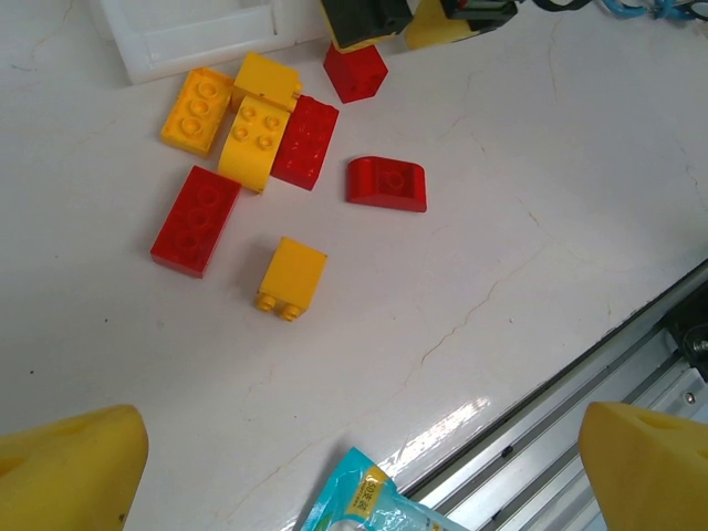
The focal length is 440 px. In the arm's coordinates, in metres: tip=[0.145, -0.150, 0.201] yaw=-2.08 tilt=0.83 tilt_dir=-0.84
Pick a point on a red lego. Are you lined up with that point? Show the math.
Red lego: pixel (183, 248)
Spot straight below the gripper: (257, 415)
Offset right in the image ≈ -0.053 m
Offset up in the image ≈ 0.094 m
Image right, in the arm's axes = (cos(yaw), sin(yaw)) = (cos(-2.08), sin(-2.08)) = (-0.487, -0.873)
Image up, in the arm's axes = (-sin(yaw), cos(yaw)) = (0.873, -0.487)
Move = offset right × image right + offset up × image up = -0.053 × (-0.487, -0.873) + 0.094 × (0.873, -0.487) = (0.108, 0.000) m
Goal = tip + move = (0.145, -0.150) + (0.108, 0.000) = (0.253, -0.150) m
Distance to move = √(0.108² + 0.000²) = 0.108 m
Lined up (within 0.02 m)? 0.108 ≥ 0.02, so no
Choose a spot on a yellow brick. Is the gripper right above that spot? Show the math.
Yellow brick: pixel (295, 268)
Spot straight below the gripper: (257, 415)
Offset right in the image ≈ 0.014 m
Offset up in the image ≈ 0.087 m
Image right, in the arm's axes = (cos(yaw), sin(yaw)) = (cos(-2.08), sin(-2.08)) = (-0.487, -0.873)
Image up, in the arm's axes = (-sin(yaw), cos(yaw)) = (0.873, -0.487)
Move = offset right × image right + offset up × image up = 0.014 × (-0.487, -0.873) + 0.087 × (0.873, -0.487) = (0.069, -0.055) m
Goal = tip + move = (0.145, -0.150) + (0.069, -0.055) = (0.214, -0.205) m
Distance to move = √(0.069² + (-0.055)²) = 0.088 m
Lined up (within 0.02 m)? 0.088 ≥ 0.02, so no
